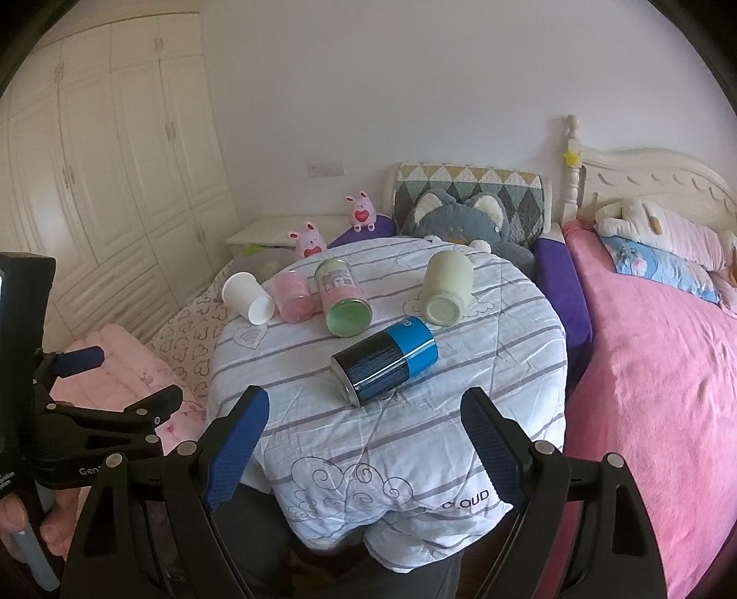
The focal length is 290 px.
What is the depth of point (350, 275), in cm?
43.7
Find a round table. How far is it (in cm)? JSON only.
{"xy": [414, 430], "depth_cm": 27.1}
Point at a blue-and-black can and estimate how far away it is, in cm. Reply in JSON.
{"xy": [385, 361], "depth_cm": 29.1}
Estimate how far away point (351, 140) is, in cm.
131.3
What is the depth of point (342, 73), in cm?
107.5
